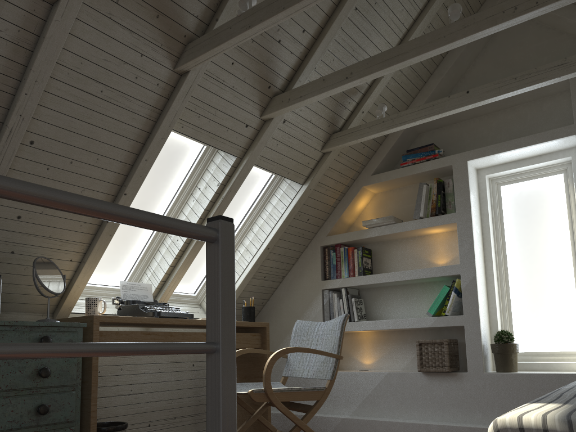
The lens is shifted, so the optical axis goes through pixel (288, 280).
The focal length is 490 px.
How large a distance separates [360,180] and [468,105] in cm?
108

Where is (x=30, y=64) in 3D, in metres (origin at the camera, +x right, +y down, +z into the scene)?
(-0.97, -0.81, 1.85)

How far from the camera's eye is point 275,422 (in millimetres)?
3759

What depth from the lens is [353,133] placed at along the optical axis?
3.04 meters

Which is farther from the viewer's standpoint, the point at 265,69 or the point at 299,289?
the point at 299,289

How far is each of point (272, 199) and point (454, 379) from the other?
1.68m

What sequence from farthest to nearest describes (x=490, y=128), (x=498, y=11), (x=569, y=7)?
(x=490, y=128)
(x=569, y=7)
(x=498, y=11)

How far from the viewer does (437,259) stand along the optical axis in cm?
340

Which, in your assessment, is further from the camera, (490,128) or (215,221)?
(490,128)

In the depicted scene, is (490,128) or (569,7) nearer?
(569,7)

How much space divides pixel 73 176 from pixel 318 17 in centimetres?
144

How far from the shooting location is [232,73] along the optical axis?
2419mm

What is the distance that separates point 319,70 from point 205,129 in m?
0.74

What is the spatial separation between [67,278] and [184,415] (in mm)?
1304

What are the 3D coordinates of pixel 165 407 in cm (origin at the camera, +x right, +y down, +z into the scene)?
(-82, 85, 330)

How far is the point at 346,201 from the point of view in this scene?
12.0ft

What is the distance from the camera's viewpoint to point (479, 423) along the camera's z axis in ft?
9.65

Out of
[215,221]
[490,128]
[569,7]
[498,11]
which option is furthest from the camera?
[490,128]

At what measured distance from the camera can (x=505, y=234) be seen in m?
3.30

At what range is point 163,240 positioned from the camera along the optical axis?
3.11 meters

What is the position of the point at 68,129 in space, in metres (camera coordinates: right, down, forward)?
(-0.94, -0.65, 2.12)

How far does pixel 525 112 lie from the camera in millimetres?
3144

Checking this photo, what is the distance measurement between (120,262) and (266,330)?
105cm
